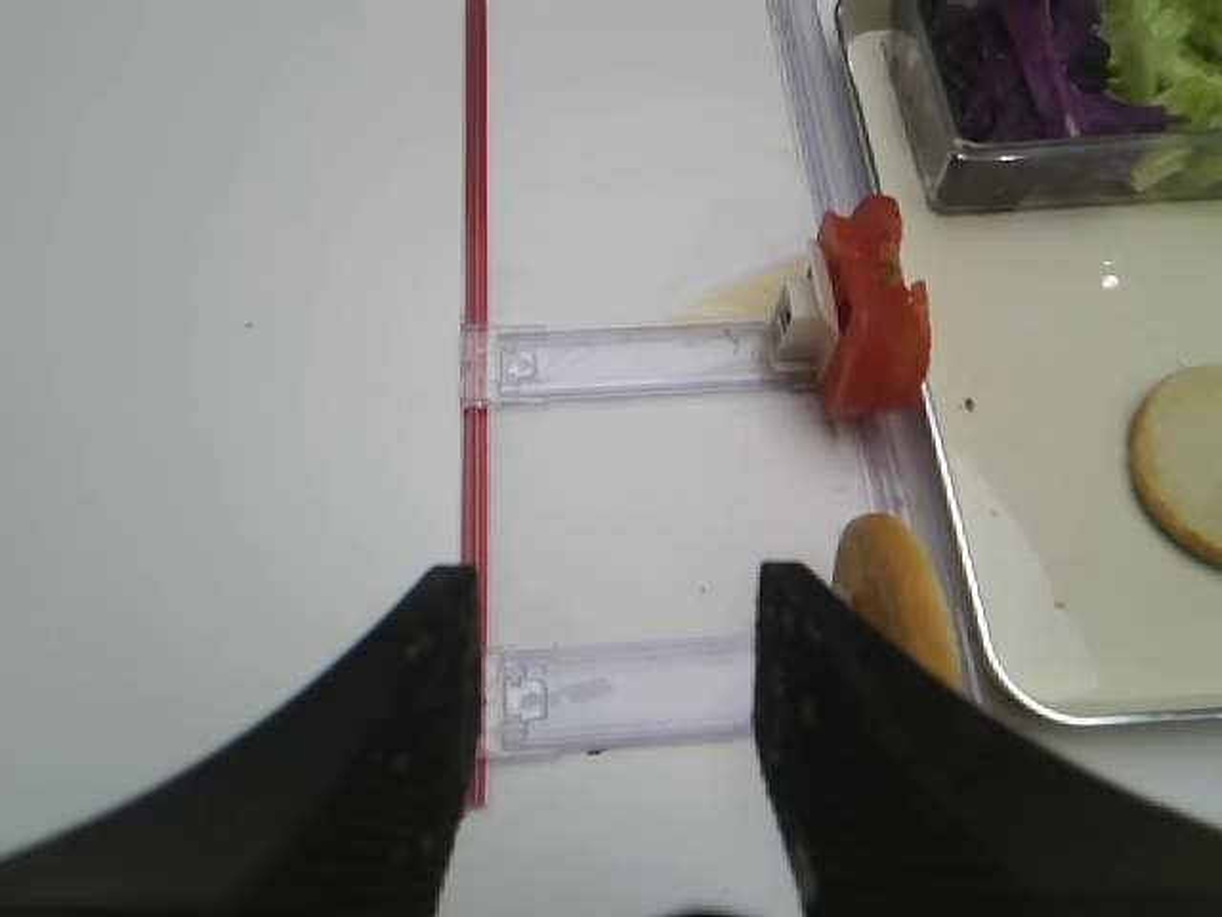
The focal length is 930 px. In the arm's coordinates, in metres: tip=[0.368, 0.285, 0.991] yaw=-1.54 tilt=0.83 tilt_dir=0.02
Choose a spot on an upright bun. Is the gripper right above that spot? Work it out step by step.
Upright bun: pixel (898, 595)
Spot straight below the gripper: (605, 784)
Offset right in the picture ~ 0.084 m
Offset up in the picture ~ 0.043 m
Picture right, in the arm's axes = (cos(yaw), sin(yaw)) = (cos(-1.54), sin(-1.54)) = (0.031, -1.000)
Picture up, in the arm's axes = (-sin(yaw), cos(yaw)) = (1.000, 0.031)
Move = offset right * picture right + offset up * picture up = 0.084 * (0.031, -1.000) + 0.043 * (1.000, 0.031) = (0.046, -0.083) m
Goal = tip + move = (0.368, 0.285) + (0.046, -0.083) = (0.414, 0.202) m
Length of the move = sqrt(0.046**2 + (-0.083)**2) = 0.095 m
Lined up (within 0.02 m)? 0.095 >= 0.02, so no
